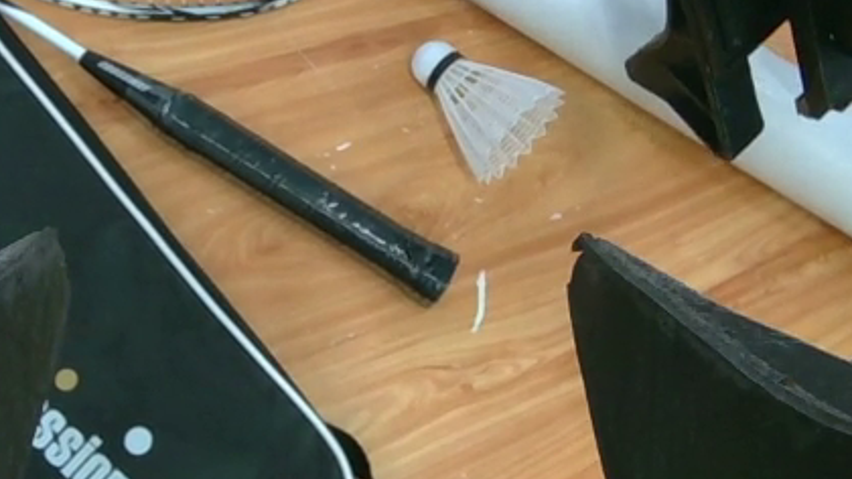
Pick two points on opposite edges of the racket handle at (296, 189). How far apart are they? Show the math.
True size ≈ 20.7 cm
Endpoints: (80, 59), (448, 281)
Size in pixels = √((448 − 80)² + (281 − 59)²) = 430 px
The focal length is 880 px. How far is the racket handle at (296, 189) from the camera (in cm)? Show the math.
Distance from the camera = focal length × true size / size in pixels = 880 × 20.7 / 430 = 42.4 cm
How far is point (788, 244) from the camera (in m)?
0.520
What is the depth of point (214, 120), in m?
0.422
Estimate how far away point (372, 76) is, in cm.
48.7
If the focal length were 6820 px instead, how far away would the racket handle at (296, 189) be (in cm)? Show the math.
Distance from the camera = focal length × true size / size in pixels = 6820 × 20.7 / 430 = 328.3 cm
